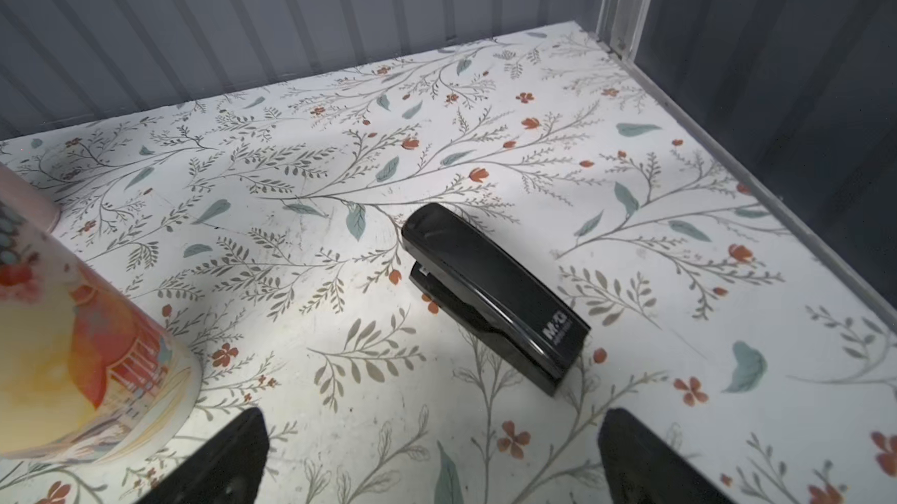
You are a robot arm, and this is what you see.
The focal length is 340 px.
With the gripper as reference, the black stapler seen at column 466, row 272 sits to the right.
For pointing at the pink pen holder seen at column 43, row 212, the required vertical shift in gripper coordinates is down.
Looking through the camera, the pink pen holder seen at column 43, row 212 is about 30 cm away.
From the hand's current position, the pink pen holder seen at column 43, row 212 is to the left.
